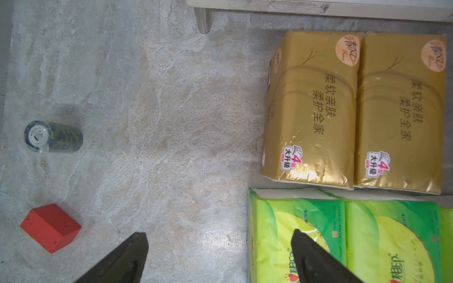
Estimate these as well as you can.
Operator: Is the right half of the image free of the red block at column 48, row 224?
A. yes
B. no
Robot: A
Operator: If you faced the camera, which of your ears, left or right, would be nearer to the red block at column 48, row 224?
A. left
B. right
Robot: B
